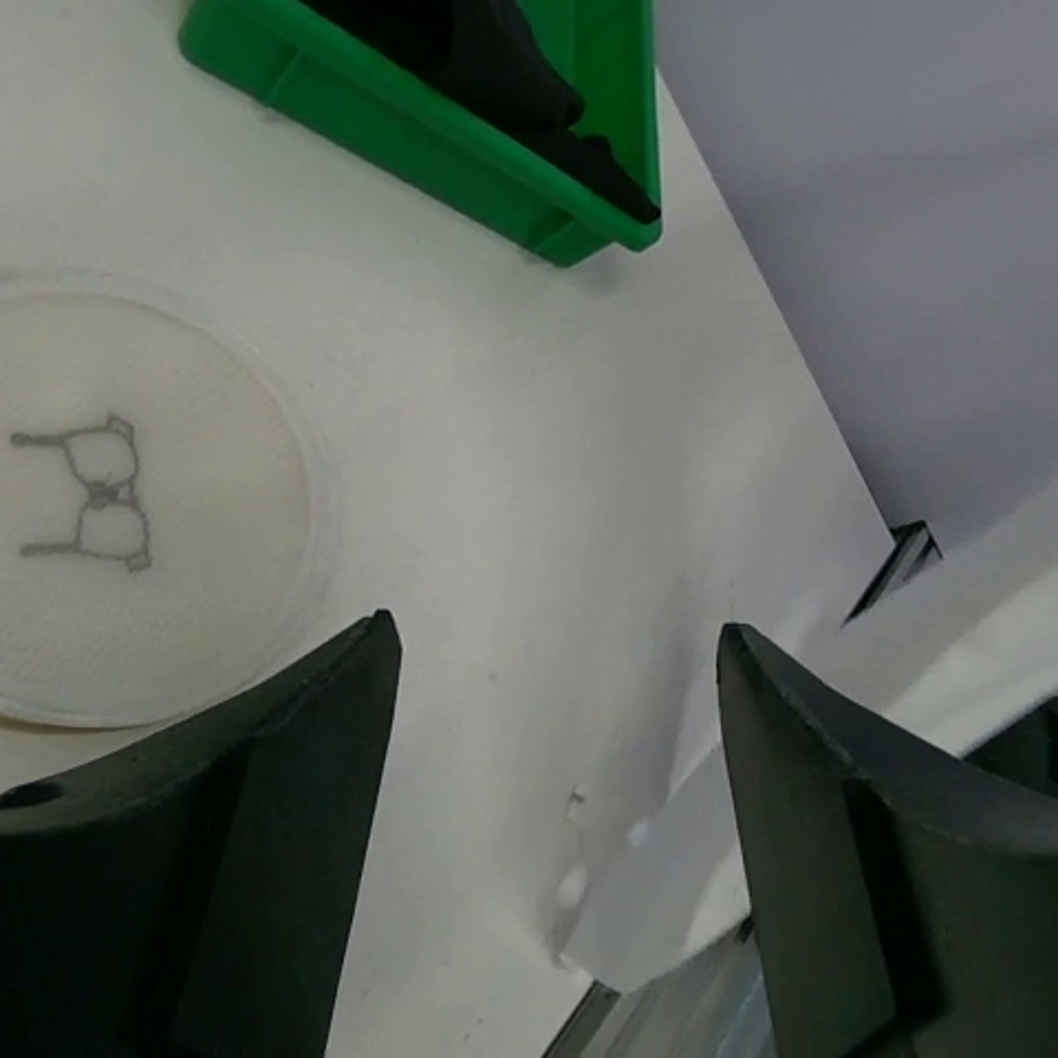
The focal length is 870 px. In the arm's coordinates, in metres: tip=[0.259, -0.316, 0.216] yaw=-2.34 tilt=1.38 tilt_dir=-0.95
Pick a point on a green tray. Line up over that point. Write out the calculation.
Green tray: pixel (287, 56)
Spot straight below the gripper: (159, 768)
Gap right in the image ≈ -0.024 m (measured in the arm's xy plane; from this camera angle, the point appears right of the landing spot)
Gap up in the image ≈ 0.276 m
Image right, in the arm's axes = (cos(yaw), sin(yaw)) = (cos(-2.34), sin(-2.34)) = (-0.696, -0.718)
Image up, in the arm's axes = (-sin(yaw), cos(yaw)) = (0.718, -0.696)
Move = gap right × image right + gap up × image up = -0.024 × (-0.696, -0.718) + 0.276 × (0.718, -0.696) = (0.215, -0.175) m
Goal = tip + move = (0.259, -0.316) + (0.215, -0.175) = (0.474, -0.491) m
Length of the move = √(0.215² + (-0.175)²) = 0.277 m
Lined up already (within 0.02 m)? 0.277 ≥ 0.02, so no
